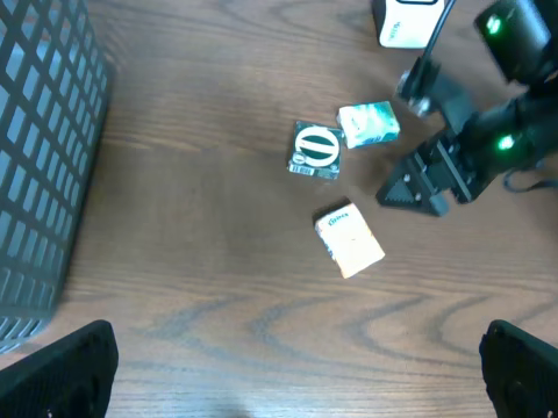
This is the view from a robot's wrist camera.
Query: Range to point column 30, row 310?
Result: 13.5 in
Query: which is deeper point column 458, row 157 or point column 541, row 108
Result: Point column 458, row 157
Query: Could you tell me how far apart point column 9, row 253 and point column 541, row 108 really are?
Result: 16.4 in
Query: how far away is point column 9, row 253 from the camera in this shot
Result: 11.6 in
